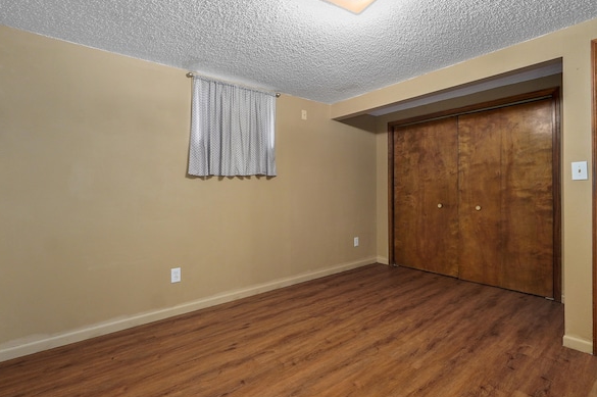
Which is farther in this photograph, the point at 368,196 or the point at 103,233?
the point at 368,196

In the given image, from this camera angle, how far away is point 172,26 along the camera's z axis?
2.00 m

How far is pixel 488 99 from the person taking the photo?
3244mm

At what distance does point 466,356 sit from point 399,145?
291 cm

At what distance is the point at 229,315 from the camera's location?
2.69 metres

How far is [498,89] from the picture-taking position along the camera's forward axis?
125 inches

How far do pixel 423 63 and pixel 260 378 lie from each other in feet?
8.92

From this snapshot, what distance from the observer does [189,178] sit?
2.78 meters

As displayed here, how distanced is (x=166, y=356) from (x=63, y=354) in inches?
28.6

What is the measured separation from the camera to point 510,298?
9.56 ft

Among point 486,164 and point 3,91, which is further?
point 486,164

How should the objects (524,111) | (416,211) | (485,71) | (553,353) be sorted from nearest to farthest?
(553,353)
(485,71)
(524,111)
(416,211)

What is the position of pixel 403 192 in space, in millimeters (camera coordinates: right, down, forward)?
(1493, -88, 4150)

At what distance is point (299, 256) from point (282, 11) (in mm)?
2580

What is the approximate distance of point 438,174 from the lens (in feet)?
12.3

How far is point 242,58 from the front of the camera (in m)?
2.49

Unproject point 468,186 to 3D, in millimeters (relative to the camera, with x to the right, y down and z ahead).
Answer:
(2031, -147, 3463)

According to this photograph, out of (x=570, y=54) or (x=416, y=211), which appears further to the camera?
(x=416, y=211)

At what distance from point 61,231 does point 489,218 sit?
4042 millimetres

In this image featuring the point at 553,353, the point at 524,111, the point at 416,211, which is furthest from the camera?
the point at 416,211

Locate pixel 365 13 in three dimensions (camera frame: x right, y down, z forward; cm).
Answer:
(43, -117, 184)

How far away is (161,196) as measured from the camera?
2636mm

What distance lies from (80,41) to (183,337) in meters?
2.34
